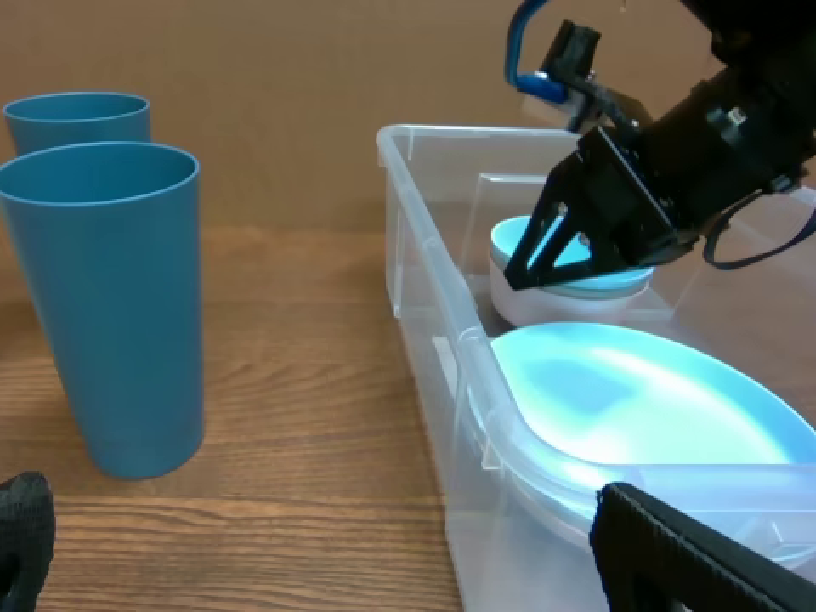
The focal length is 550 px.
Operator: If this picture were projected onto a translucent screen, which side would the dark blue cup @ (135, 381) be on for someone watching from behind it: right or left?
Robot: Right.
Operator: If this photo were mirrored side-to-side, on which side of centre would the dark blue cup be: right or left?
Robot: Right.
